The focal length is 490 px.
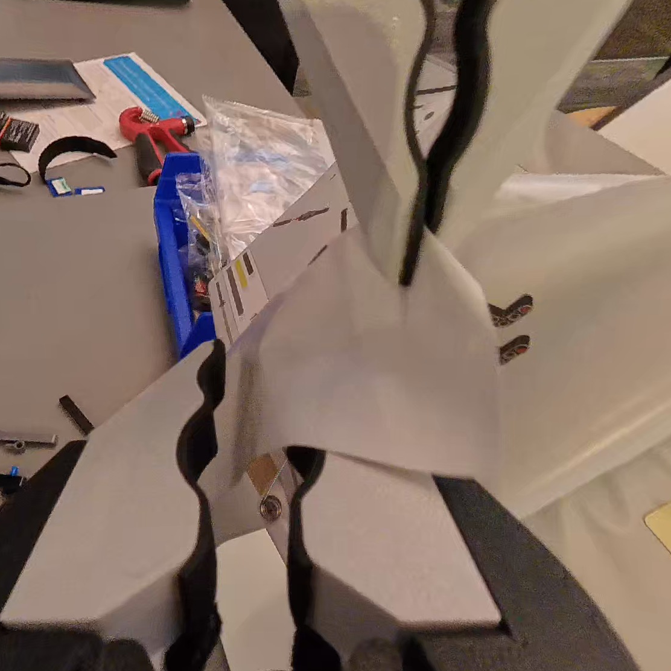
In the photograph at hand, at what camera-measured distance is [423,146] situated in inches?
7.91

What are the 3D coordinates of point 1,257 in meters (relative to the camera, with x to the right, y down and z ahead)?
(-0.356, -0.082, 0.473)

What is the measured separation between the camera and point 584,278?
0.662 ft

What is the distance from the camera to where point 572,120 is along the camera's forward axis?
0.748ft

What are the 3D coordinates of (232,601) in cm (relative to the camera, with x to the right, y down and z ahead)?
(-8.0, 20.3, 33.9)

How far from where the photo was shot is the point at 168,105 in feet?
2.467

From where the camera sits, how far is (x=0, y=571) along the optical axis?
5.8cm

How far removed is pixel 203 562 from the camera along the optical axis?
65 millimetres

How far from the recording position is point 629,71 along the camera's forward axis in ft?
10.967

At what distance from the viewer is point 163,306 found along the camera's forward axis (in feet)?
1.631

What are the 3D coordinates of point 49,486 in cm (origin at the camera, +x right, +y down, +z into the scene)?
(-4.9, 2.6, 7.3)

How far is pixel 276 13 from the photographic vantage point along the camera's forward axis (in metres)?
0.993
